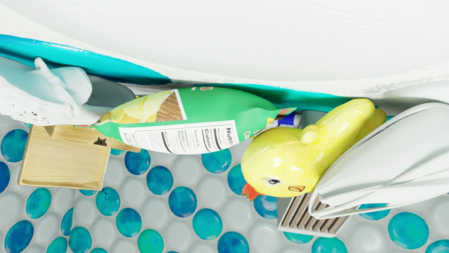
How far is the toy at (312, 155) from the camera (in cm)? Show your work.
Endpoints: (241, 170), (386, 118)
Physical size ~ 19.8 cm
Size in the image = sqrt((386 - 241)**2 + (170 - 118)**2) = 154 px
Focal length ~ 320 px
Distance = focal length * physical size / size in the image = 320 * 19.8 / 154 = 41.1 cm
